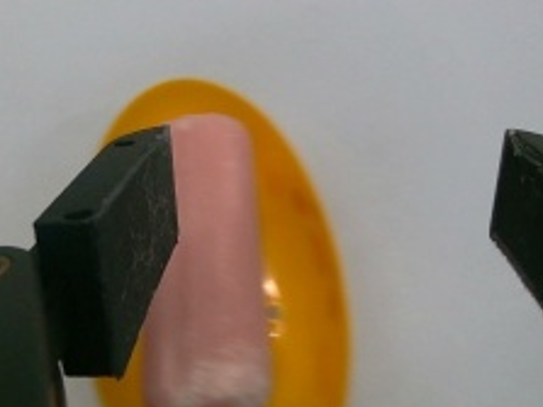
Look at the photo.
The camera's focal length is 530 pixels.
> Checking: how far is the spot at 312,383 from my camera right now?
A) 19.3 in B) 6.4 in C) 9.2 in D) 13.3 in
B)
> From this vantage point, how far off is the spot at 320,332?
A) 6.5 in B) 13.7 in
A)
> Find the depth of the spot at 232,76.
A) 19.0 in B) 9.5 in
B)
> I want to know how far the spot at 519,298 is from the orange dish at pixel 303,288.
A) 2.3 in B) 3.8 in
B)
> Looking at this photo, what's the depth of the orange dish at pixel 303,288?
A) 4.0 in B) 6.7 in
B)
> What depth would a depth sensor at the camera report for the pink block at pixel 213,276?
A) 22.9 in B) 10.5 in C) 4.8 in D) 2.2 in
C)
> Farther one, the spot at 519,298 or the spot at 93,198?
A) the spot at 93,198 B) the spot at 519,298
B)
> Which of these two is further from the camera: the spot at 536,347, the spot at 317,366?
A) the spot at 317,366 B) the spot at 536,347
B)
